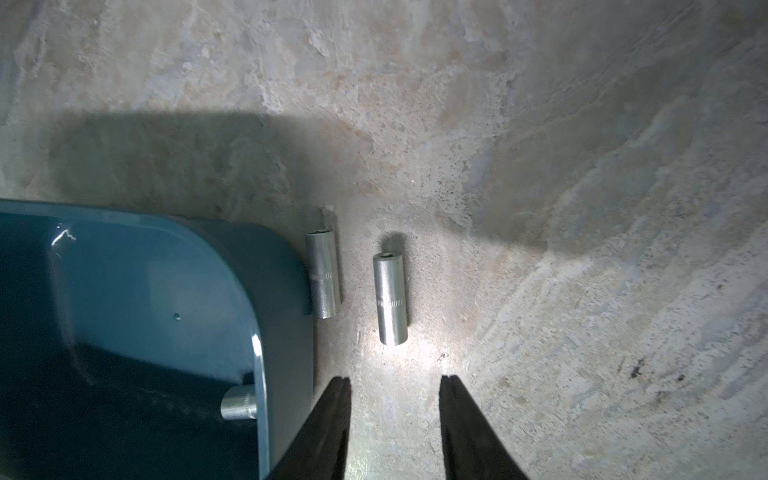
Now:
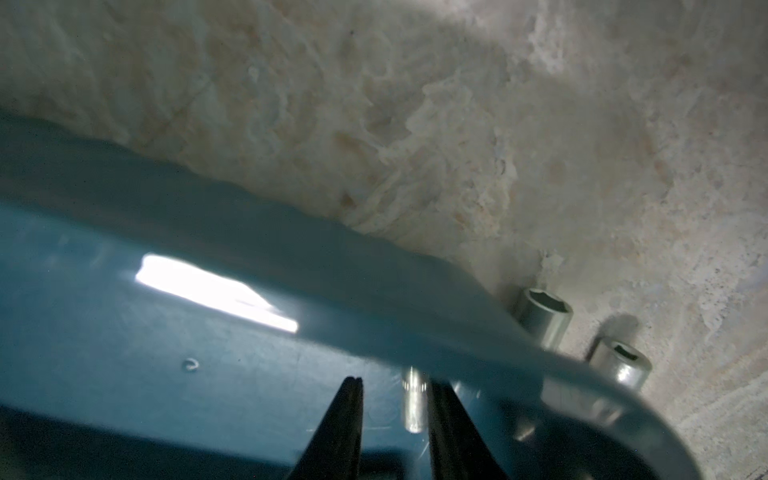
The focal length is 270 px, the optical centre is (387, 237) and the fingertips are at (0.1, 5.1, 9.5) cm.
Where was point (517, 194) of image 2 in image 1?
[290, 178]
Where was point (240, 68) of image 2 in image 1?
[166, 166]
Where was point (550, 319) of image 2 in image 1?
[316, 239]
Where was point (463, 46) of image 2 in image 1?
[238, 120]
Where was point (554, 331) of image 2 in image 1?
[324, 247]
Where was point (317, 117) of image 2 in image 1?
[195, 175]
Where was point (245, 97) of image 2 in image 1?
[169, 177]
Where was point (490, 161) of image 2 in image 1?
[270, 166]
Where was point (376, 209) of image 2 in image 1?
[231, 209]
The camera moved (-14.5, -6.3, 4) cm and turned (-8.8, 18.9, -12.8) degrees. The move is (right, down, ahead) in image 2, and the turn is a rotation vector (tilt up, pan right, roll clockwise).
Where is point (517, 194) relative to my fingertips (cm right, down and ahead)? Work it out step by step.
Match in image 1: (290, 178)
Lens distortion: small
Without the rotation = (290, 178) rotated by (8.8, -18.9, 12.8) degrees = (188, 78)
Disparity in x = 188 - 517 = -329 px
Pixels from centre = 188 - 387 = -199 px
Depth = (focal length * move right - pixels from centre * move ahead) / disparity = (270 * (-14.5) - (-199) * 4) / (-329) = (-3915 - (-796)) / (-329) = -3119 / (-329) = 9.5 cm
Right of the camera = (x - centre x) * depth / focal length = (517 - 387) * 9.5 / 270 = 4.6 cm
Down from the camera = (y - centre y) * depth / focal length = (194 - 237) * 9.5 / 270 = -1.5 cm
Offset = (right, down, depth) - fingertips = (4.6, -1.5, 9.5) - (0.1, 5.1, 9.5) = (4.5, -6.6, 0.0) cm
If I closed now, would that point be between the fingertips? no
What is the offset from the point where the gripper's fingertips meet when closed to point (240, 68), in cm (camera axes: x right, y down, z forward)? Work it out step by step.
Match in image 1: (166, 166)
Lens distortion: small
Without the rotation = (166, 166) rotated by (8.8, -18.9, 12.8) degrees = (-39, -18)
Disparity in x = -39 - 240 = -279 px
Pixels from centre = -39 - 387 = -426 px
Depth = (focal length * move right - pixels from centre * move ahead) / disparity = (270 * (-14.5) - (-426) * 4) / (-279) = (-3915 - (-1704)) / (-279) = -2211 / (-279) = 7.9 cm
Right of the camera: about -4.4 cm
Down from the camera: about -4.7 cm
Offset = (right, down, depth) - fingertips = (-4.4, -4.7, 7.9) - (0.1, 5.1, 9.5) = (-4.5, -9.8, -1.6) cm
If I closed now, would that point be between the fingertips? no
